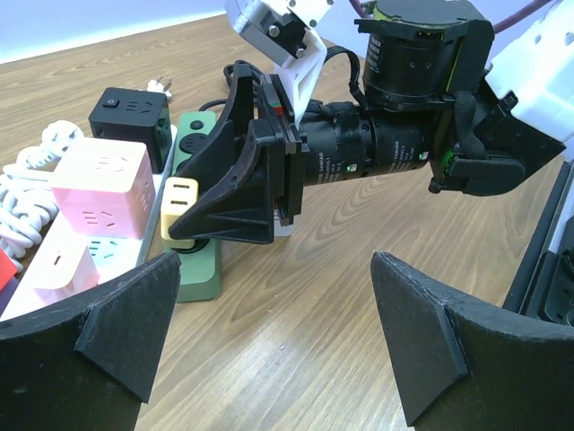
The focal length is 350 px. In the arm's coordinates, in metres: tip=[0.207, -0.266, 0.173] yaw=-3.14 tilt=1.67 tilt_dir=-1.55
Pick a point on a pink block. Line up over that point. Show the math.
Pink block: pixel (102, 180)
Spot straight below the gripper: (252, 391)
Offset right in the image ≈ -0.127 m
Offset up in the image ≈ 0.112 m
Image right, in the arm's axes = (cos(yaw), sin(yaw)) = (cos(-3.14), sin(-3.14)) = (-1.000, -0.002)
Image up, in the arm's axes = (-sin(yaw), cos(yaw)) = (0.002, -1.000)
Move = offset right × image right + offset up × image up = -0.127 × (-1.000, -0.002) + 0.112 × (0.002, -1.000) = (0.127, -0.112) m
Goal = tip + move = (0.207, -0.266) + (0.127, -0.112) = (0.334, -0.378) m
Distance to move = √(0.127² + (-0.112)²) = 0.169 m
Lined up to begin with (within 0.02 m)? 0.169 ≥ 0.02, so no
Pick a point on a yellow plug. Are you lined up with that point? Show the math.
Yellow plug: pixel (182, 190)
Spot straight below the gripper: (252, 391)
Offset right in the image ≈ -0.068 m
Offset up in the image ≈ 0.115 m
Image right, in the arm's axes = (cos(yaw), sin(yaw)) = (cos(-3.14), sin(-3.14)) = (-1.000, -0.002)
Image up, in the arm's axes = (-sin(yaw), cos(yaw)) = (0.002, -1.000)
Move = offset right × image right + offset up × image up = -0.068 × (-1.000, -0.002) + 0.115 × (0.002, -1.000) = (0.068, -0.115) m
Goal = tip + move = (0.207, -0.266) + (0.068, -0.115) = (0.275, -0.381) m
Distance to move = √(0.068² + (-0.115)²) = 0.134 m
Lined up (within 0.02 m)? 0.134 ≥ 0.02, so no
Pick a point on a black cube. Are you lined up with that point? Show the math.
Black cube: pixel (134, 116)
Spot straight below the gripper: (252, 391)
Offset right in the image ≈ -0.129 m
Offset up in the image ≈ 0.199 m
Image right, in the arm's axes = (cos(yaw), sin(yaw)) = (cos(-3.14), sin(-3.14)) = (-1.000, -0.002)
Image up, in the arm's axes = (-sin(yaw), cos(yaw)) = (0.002, -1.000)
Move = offset right × image right + offset up × image up = -0.129 × (-1.000, -0.002) + 0.199 × (0.002, -1.000) = (0.129, -0.199) m
Goal = tip + move = (0.207, -0.266) + (0.129, -0.199) = (0.336, -0.465) m
Distance to move = √(0.129² + (-0.199)²) = 0.237 m
Lined up (within 0.02 m)? 0.237 ≥ 0.02, so no
